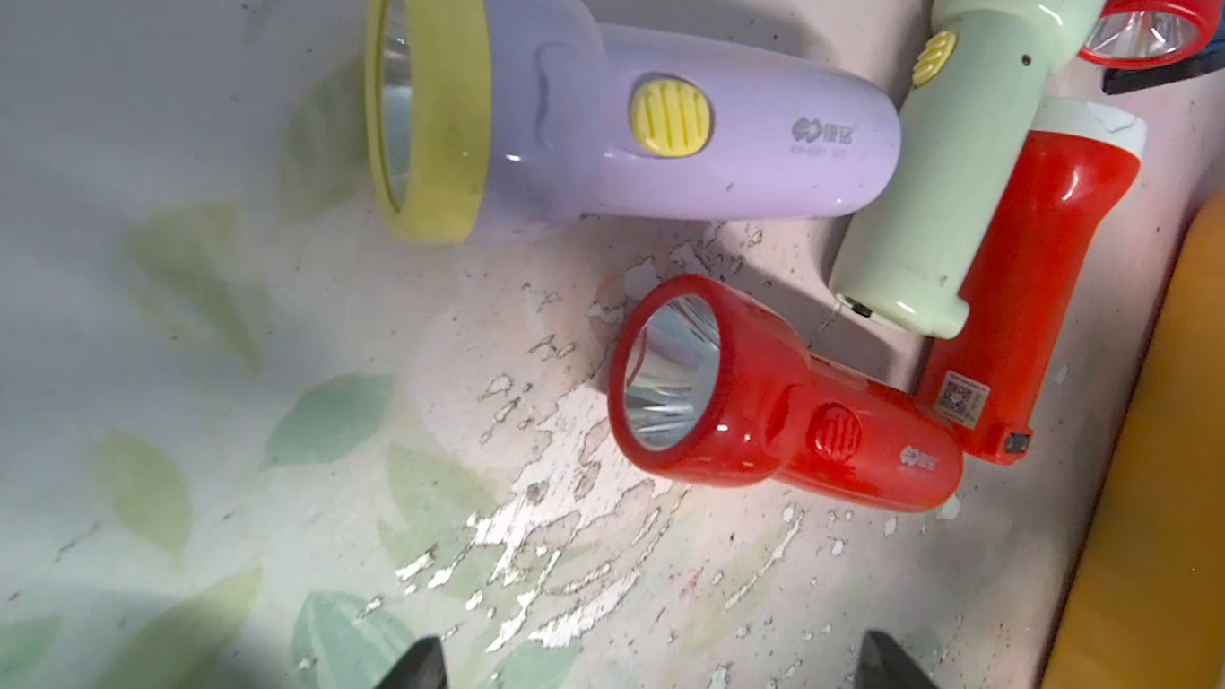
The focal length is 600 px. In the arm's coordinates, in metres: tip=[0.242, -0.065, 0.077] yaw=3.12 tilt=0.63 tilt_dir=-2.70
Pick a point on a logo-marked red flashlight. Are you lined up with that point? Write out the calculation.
Logo-marked red flashlight: at (788, 413)
Where the gripper would land if it went straight down: (503, 468)
Error right in the image ≈ 0.050 m
Error up in the image ≈ 0.019 m
Image right, in the arm's axes = (cos(yaw), sin(yaw)) = (cos(3.12), sin(3.12)) = (-1.000, 0.022)
Image up, in the arm's axes = (-sin(yaw), cos(yaw)) = (-0.022, -1.000)
Move = error right × image right + error up × image up = 0.050 × (-1.000, 0.022) + 0.019 × (-0.022, -1.000) = (-0.050, -0.018) m
New position = tip + move = (0.242, -0.065) + (-0.050, -0.018) = (0.192, -0.083) m
Length of the move = √((-0.050)² + (-0.018)²) = 0.053 m
Lined up (within 0.02 m)? 0.053 ≥ 0.02, so no
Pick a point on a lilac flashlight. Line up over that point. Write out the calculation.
Lilac flashlight: at (649, 135)
Where the gripper would land if it went straight down: (503, 468)
Error right in the image ≈ 0.017 m
Error up in the image ≈ 0.074 m
Image right, in the arm's axes = (cos(yaw), sin(yaw)) = (cos(3.12), sin(3.12)) = (-1.000, 0.022)
Image up, in the arm's axes = (-sin(yaw), cos(yaw)) = (-0.022, -1.000)
Move = error right × image right + error up × image up = 0.017 × (-1.000, 0.022) + 0.074 × (-0.022, -1.000) = (-0.019, -0.074) m
New position = tip + move = (0.242, -0.065) + (-0.019, -0.074) = (0.223, -0.139) m
Length of the move = √((-0.019)² + (-0.074)²) = 0.076 m
Already lined up (within 0.02 m)? 0.076 ≥ 0.02, so no
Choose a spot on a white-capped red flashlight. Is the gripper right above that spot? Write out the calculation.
White-capped red flashlight: at (1030, 283)
Where the gripper would land if it went straight down: (503, 468)
Error right in the image ≈ 0.175 m
Error up in the image ≈ 0.032 m
Image right, in the arm's axes = (cos(yaw), sin(yaw)) = (cos(3.12), sin(3.12)) = (-1.000, 0.022)
Image up, in the arm's axes = (-sin(yaw), cos(yaw)) = (-0.022, -1.000)
Move = error right × image right + error up × image up = 0.175 × (-1.000, 0.022) + 0.032 × (-0.022, -1.000) = (-0.176, -0.028) m
New position = tip + move = (0.242, -0.065) + (-0.176, -0.028) = (0.066, -0.093) m
Length of the move = √((-0.176)² + (-0.028)²) = 0.178 m
Lined up (within 0.02 m)? 0.178 ≥ 0.02, so no
